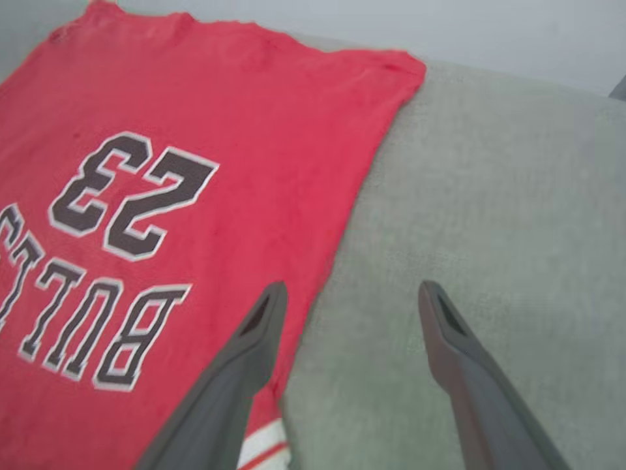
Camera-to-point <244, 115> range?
~26.3 centimeters

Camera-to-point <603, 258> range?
~18.9 centimeters

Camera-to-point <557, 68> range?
~35.4 centimeters

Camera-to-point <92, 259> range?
~22.5 centimeters

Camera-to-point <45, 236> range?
~23.4 centimeters

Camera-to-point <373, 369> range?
~18.4 centimeters

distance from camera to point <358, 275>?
~20.3 centimeters

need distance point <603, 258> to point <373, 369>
~16.4 centimeters

